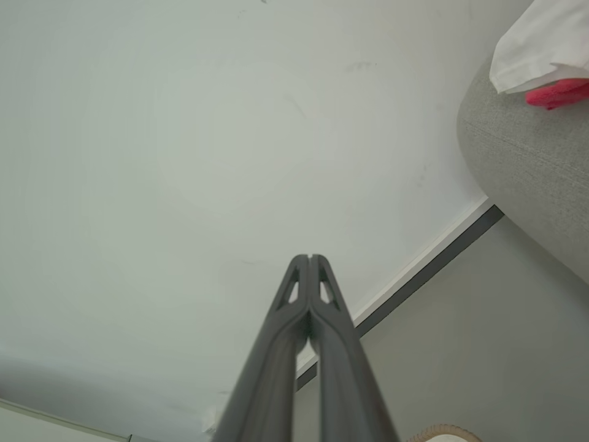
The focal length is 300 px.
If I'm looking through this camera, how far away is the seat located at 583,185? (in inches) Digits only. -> 8
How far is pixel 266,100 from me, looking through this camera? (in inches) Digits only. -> 20
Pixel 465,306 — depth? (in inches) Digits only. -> 22
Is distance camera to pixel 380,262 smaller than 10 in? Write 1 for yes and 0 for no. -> 0
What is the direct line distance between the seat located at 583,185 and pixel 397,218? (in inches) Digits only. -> 16
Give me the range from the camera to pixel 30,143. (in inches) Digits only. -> 21
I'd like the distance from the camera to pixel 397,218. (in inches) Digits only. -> 24
